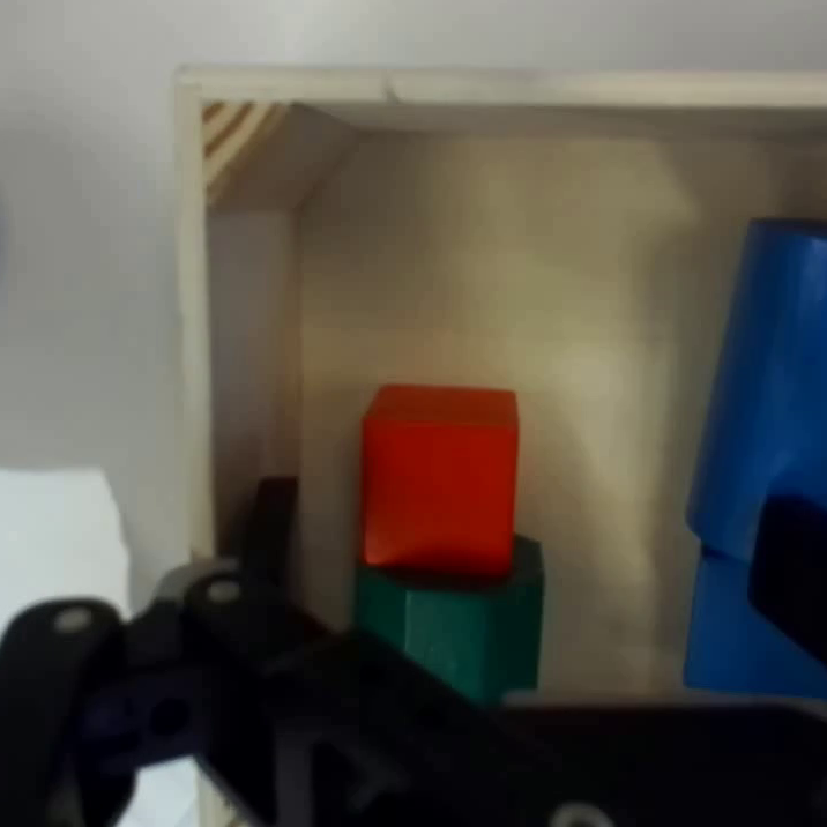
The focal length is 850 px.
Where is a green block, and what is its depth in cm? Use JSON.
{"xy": [459, 623], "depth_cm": 16.5}
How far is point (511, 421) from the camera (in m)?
0.171
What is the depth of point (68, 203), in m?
0.201
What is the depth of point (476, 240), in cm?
18.5
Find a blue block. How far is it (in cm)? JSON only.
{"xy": [746, 661], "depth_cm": 16.8}
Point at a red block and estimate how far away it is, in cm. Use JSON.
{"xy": [438, 430], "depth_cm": 16.6}
